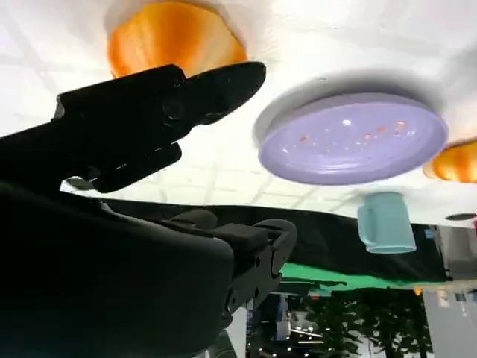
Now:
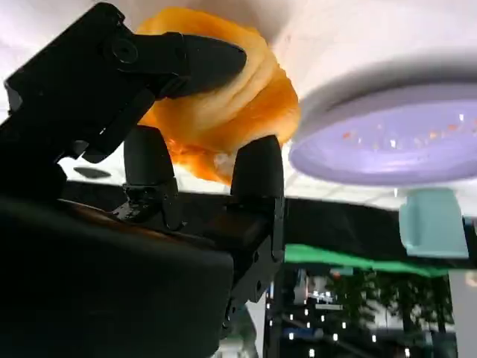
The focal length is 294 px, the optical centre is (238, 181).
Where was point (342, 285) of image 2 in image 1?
[323, 314]
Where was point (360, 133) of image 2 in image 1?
[313, 136]
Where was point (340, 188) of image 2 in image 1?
[307, 195]
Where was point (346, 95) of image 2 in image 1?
[297, 103]
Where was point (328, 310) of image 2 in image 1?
[311, 345]
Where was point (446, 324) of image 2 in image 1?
[427, 352]
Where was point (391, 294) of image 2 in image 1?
[373, 324]
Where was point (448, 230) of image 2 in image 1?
[398, 228]
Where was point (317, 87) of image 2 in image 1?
[275, 96]
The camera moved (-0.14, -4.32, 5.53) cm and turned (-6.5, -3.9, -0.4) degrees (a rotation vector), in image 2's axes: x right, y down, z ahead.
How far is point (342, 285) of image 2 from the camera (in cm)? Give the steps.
In image 1: (323, 314)
Lens distortion: small
Without the rotation = (323, 314) rotated by (6.5, 3.9, 0.4) degrees = (340, 279)
Parallax in y = 279 - 285 = -6 px, too small to triangulate
Depth by eye ≈ 409.5 cm
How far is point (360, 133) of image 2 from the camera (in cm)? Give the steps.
In image 1: (313, 136)
Lens distortion: small
Without the rotation = (313, 136) rotated by (6.5, 3.9, 0.4) degrees = (337, 100)
Parallax in y = 100 - 133 = -33 px
Pixels from centre = 100 - 181 = -81 px
Depth = (focal length · move down - pixels from centre · move ahead) / parallax = (294 · (-4.32) - (-81) · 5.53) / (-33) = (-1270.08 - (-447.93)) / (-33) = -822.15 / (-33) = 24.9 cm
